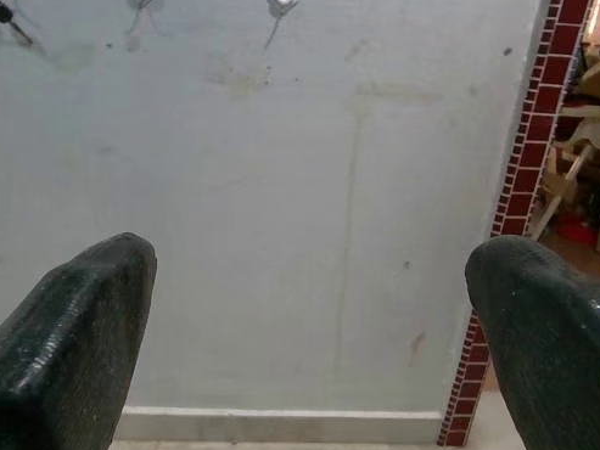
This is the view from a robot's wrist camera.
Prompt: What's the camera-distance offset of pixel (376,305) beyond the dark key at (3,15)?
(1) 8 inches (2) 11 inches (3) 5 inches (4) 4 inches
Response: 2

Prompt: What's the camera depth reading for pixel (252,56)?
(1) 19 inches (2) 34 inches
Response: 2

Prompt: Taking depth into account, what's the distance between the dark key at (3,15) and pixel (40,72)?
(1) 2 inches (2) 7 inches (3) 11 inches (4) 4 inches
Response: 4

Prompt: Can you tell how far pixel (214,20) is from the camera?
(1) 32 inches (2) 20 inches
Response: 1

